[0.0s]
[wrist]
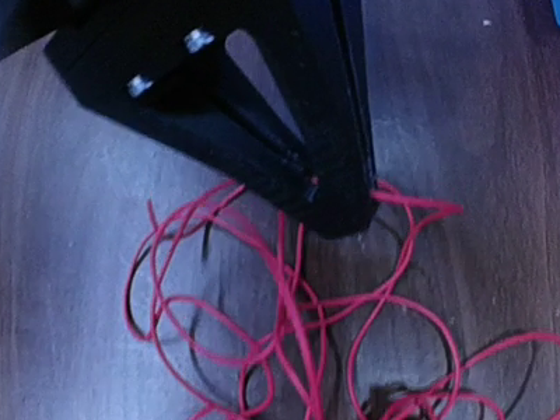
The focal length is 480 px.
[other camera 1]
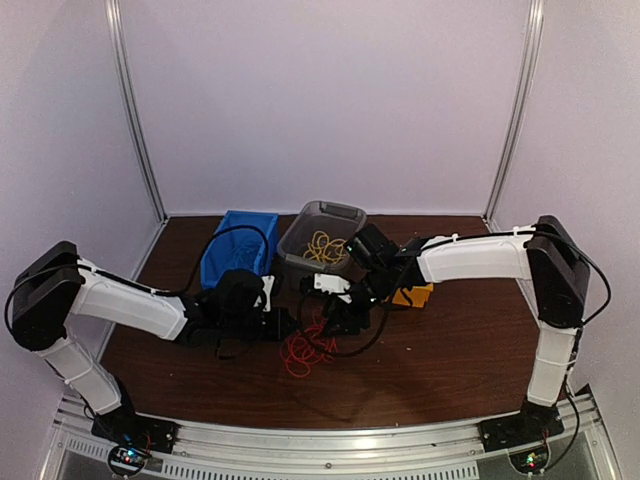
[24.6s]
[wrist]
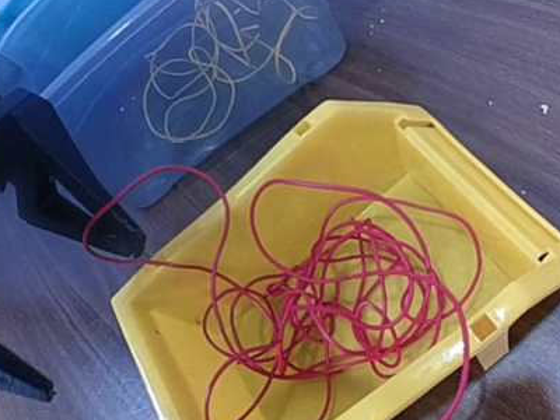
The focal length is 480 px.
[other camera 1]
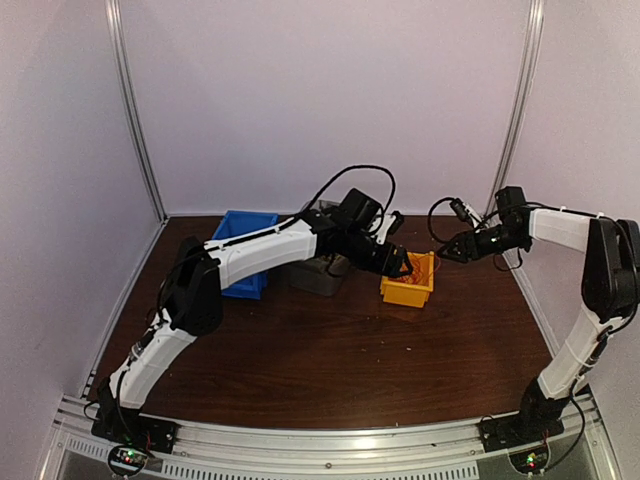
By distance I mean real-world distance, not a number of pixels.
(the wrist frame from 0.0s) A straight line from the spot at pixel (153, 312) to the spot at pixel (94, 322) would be 0.03 m long.
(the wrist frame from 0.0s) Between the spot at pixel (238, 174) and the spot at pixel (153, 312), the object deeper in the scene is the spot at pixel (153, 312).
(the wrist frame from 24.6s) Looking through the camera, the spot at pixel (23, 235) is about 0.43 m away.
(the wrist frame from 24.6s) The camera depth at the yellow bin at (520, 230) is 0.18 m.
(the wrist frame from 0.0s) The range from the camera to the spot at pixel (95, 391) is 0.17 m.
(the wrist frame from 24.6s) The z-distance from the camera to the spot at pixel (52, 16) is 0.33 m.
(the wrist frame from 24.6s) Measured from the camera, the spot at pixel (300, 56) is 0.29 m away.
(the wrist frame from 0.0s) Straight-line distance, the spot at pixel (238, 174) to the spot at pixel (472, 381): 0.12 m.
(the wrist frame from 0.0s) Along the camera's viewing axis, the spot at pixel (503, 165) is 0.18 m out.
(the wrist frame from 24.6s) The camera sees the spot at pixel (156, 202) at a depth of 0.34 m.
